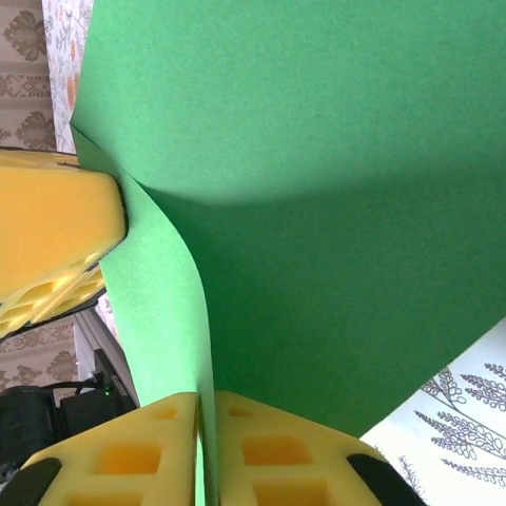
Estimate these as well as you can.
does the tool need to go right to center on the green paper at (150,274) no
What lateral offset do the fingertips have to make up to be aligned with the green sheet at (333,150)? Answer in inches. About 1.0 inches right, I think.
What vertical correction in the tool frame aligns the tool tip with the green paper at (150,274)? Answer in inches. 1.0 inches up.
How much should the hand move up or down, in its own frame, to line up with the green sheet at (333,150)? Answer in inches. You need 2.2 inches up.
